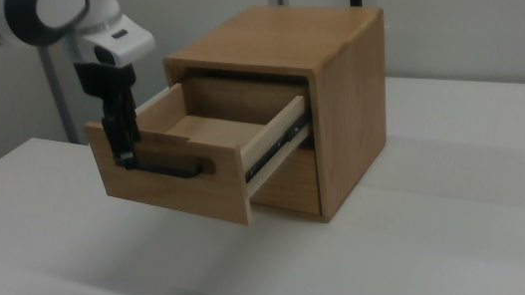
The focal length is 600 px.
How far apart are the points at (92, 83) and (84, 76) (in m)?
0.013
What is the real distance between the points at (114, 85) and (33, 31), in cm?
15.7
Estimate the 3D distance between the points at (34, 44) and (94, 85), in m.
0.132
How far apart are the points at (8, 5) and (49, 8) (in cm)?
4.3
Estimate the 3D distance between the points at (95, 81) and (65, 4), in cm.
13.6
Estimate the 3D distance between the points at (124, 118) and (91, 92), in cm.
5.7
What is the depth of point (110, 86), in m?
0.815
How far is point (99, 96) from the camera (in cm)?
82.3
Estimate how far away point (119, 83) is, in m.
0.818
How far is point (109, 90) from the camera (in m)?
0.818
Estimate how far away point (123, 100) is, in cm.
86.0
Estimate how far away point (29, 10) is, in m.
0.656
